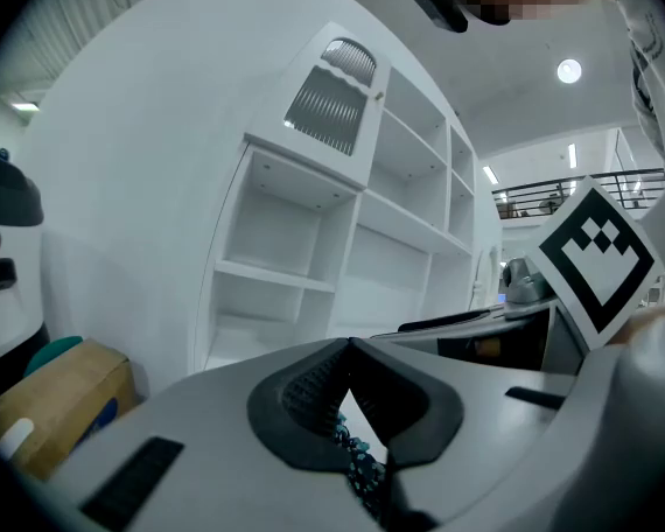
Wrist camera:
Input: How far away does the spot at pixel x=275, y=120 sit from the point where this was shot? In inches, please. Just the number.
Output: 12.2
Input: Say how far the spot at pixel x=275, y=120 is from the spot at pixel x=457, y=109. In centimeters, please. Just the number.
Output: 592.2
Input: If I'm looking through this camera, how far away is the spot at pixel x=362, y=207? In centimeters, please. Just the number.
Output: 53.8
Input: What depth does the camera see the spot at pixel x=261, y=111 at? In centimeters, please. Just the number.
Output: 29.4
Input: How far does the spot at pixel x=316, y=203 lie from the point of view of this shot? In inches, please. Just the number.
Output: 21.9
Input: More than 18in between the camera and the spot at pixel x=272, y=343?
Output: yes
